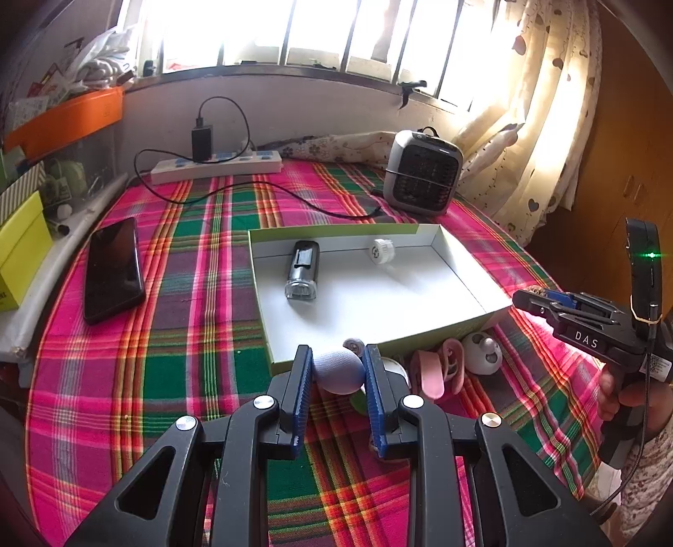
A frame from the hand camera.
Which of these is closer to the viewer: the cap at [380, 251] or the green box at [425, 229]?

cap

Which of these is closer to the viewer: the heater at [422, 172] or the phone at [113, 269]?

phone

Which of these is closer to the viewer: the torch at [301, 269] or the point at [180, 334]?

point at [180, 334]

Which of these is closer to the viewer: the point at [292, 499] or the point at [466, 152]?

point at [292, 499]

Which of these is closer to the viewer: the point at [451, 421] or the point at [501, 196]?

point at [451, 421]

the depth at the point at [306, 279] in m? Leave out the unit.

0.219

